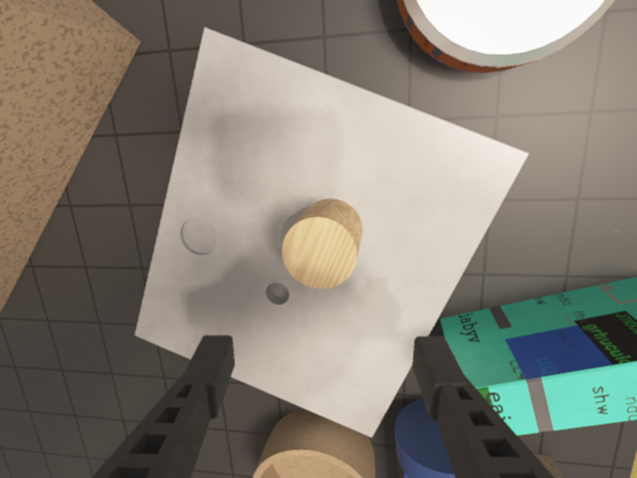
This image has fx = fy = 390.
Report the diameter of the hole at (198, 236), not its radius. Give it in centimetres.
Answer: ~2.2 centimetres.
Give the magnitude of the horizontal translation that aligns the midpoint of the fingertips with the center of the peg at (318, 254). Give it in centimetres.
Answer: ~2.1 centimetres.
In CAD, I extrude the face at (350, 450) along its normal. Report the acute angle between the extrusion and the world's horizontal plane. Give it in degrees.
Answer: ~1 degree.
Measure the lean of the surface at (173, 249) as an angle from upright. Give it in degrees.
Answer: ~90 degrees.
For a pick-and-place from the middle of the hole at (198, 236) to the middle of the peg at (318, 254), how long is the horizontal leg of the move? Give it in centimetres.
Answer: ~7.5 centimetres.
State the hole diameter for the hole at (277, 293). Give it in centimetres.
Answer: ~1.4 centimetres.
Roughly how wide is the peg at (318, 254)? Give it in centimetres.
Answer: ~3.3 centimetres.
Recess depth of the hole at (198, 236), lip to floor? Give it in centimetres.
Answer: ~0.3 centimetres.
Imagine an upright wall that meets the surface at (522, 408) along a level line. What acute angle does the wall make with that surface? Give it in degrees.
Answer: ~90 degrees.
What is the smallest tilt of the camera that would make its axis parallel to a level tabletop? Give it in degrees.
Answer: ~70 degrees.
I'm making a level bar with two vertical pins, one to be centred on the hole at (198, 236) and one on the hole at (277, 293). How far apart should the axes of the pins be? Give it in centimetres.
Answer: ~5.4 centimetres.
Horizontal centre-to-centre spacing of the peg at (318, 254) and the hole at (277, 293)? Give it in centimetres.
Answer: ~5.0 centimetres.
